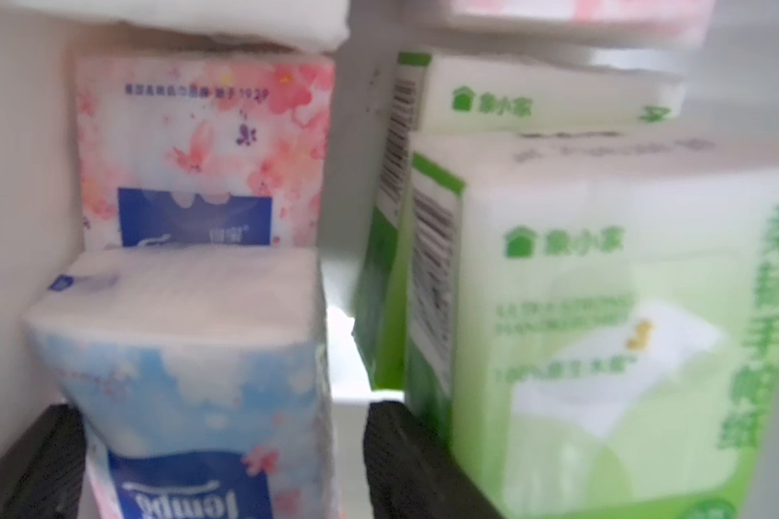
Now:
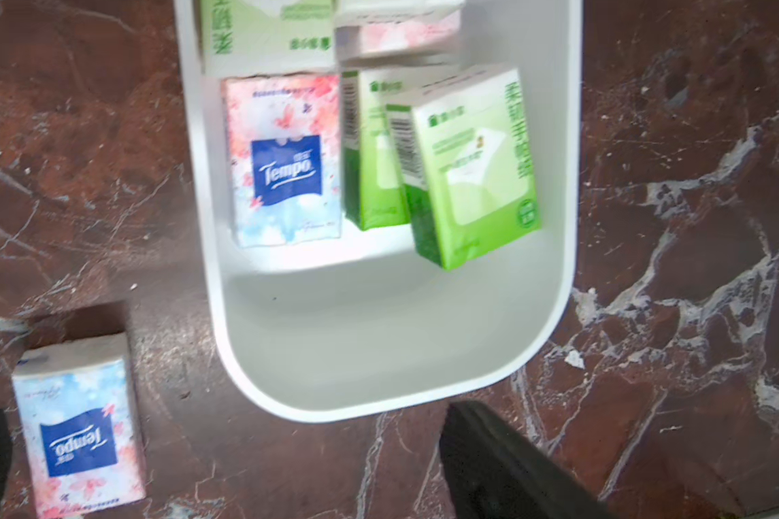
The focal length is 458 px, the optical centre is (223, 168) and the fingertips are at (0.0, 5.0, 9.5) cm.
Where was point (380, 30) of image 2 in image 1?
out of view
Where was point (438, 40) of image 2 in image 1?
[653, 16]
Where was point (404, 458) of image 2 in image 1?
out of view
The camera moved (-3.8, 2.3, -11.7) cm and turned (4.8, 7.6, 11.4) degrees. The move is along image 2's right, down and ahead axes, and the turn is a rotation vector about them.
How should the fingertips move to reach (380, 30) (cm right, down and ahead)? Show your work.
In image 1: out of view, so can't triangulate
Depth ≈ 20.9 cm
Right of the camera ≈ 7.2 cm
Down from the camera ≈ -5.9 cm
From the fingertips = (right, down, depth) − fingertips = (7.2, -5.9, 20.9) − (0.0, 5.0, 9.5) = (7.2, -10.9, 11.4) cm
Between the fingers? no
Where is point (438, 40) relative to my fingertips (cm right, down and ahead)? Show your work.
In image 1: (653, 16)
Lens distortion: small
Corrected for the turn = (653, 16) rotated by (-4.8, -7.6, -11.4) degrees = (513, 4)
Parallax in x = 513 − 438 = 75 px
Pixels from centre = 513 − 223 = 290 px
Depth = (focal length × move right − pixels from centre × move ahead) ÷ parallax = (458 × (-3.8) − 290 × (-11.7)) ÷ 75 = (-1740.4 − (-3393)) ÷ 75 = 1652.6 ÷ 75 = 22.0 cm
Right of the camera ≈ 10.4 cm
Down from the camera ≈ -5.8 cm
From the fingertips = (right, down, depth) − fingertips = (10.4, -5.8, 22.0) − (0.0, 5.0, 9.5) = (10.4, -10.8, 12.5) cm
Between the fingers? no
